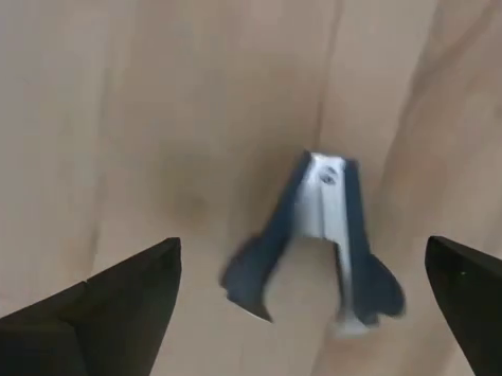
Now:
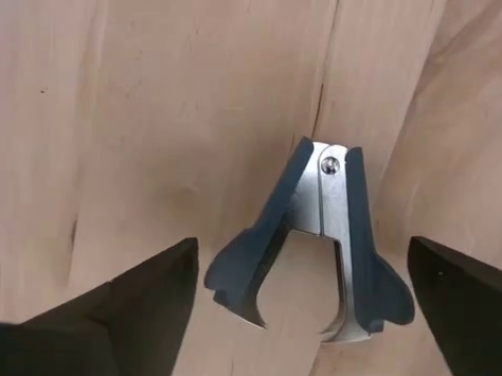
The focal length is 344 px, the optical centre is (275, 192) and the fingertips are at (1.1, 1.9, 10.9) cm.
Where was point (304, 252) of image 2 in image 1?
[308, 253]
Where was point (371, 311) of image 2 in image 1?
[367, 306]
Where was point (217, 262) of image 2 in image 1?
[231, 263]
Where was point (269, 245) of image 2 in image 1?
[276, 248]
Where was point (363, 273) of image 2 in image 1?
[360, 272]
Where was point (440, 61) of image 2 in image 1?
[426, 80]
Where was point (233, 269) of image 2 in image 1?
[243, 270]
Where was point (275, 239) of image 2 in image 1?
[281, 243]
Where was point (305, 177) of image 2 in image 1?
[307, 187]
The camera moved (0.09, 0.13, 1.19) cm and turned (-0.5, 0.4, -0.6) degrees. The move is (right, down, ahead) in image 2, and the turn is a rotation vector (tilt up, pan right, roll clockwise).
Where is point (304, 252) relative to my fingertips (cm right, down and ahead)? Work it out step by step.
In image 1: (308, 253)
Lens distortion: small
With the camera's turn undone = (308, 253) rotated by (0.5, -0.4, 0.6) degrees = (305, 250)
Parallax in y = 250 - 252 = -2 px, too small to triangulate
Depth by eye ≈ 12.0 cm
Right of the camera = (x - centre x) * depth / focal length = (304 - 275) * 12.0 / 344 = 1.0 cm
Down from the camera = (y - centre y) * depth / focal length = (252 - 192) * 12.0 / 344 = 2.1 cm
Offset = (right, down, depth) - fingertips = (1.0, 2.1, 12.0) - (1.1, 1.9, 10.9) = (-0.1, 0.2, 1.1) cm
If I closed now, would that point be between the fingertips? maybe
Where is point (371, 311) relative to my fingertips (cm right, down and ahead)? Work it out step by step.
In image 1: (367, 306)
Lens distortion: small, but there's too little parallax to triangulate reliably
Depth by eye ≈ 9.4 cm
Right of the camera = (x - centre x) * depth / focal length = (371 - 275) * 9.4 / 344 = 2.6 cm
Down from the camera = (y - centre y) * depth / focal length = (311 - 192) * 9.4 / 344 = 3.3 cm
Offset = (right, down, depth) - fingertips = (2.6, 3.3, 9.4) - (1.1, 1.9, 10.9) = (1.5, 1.4, -1.5) cm
If I closed now, would that point be between the fingertips? yes
